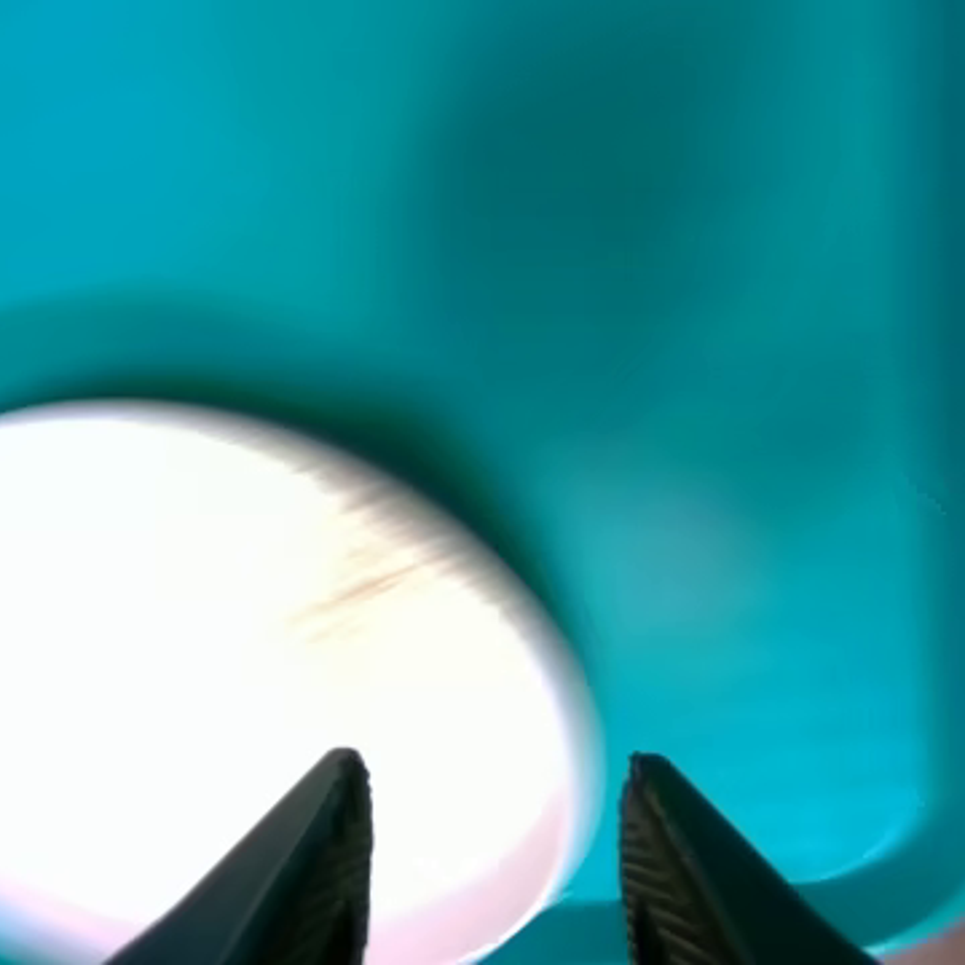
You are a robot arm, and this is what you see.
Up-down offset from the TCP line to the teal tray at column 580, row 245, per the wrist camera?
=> 4 centimetres up
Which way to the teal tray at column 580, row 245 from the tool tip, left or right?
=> right
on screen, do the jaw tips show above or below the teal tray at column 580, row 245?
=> below
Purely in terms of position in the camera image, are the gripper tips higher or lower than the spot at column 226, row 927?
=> higher
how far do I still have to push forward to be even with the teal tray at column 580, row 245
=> 10 centimetres
